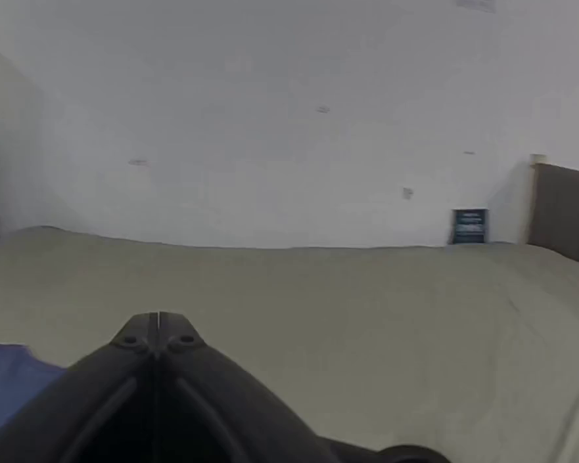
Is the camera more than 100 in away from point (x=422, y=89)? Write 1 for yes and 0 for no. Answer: 0
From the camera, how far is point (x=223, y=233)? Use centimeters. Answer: 132 cm
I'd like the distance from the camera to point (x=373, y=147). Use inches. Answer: 52 in
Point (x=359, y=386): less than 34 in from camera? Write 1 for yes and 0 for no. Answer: 1
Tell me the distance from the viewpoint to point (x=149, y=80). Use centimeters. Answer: 112 cm
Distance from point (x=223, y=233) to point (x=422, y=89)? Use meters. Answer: 0.90 m
